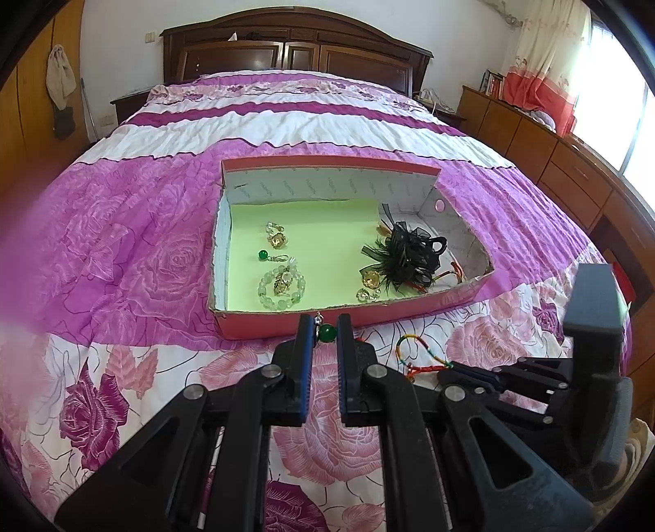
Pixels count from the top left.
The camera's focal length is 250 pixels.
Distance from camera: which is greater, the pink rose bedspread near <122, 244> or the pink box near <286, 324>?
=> the pink rose bedspread
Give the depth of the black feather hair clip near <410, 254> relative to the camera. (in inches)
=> 9 in
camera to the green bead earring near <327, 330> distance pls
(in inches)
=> 5 in
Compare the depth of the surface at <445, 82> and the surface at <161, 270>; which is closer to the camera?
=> the surface at <161, 270>
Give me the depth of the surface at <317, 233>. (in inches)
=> 12 in
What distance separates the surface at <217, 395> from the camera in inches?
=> 3 in
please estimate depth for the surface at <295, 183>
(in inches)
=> 11 in
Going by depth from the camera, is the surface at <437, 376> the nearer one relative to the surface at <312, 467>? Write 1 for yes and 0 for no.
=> 0
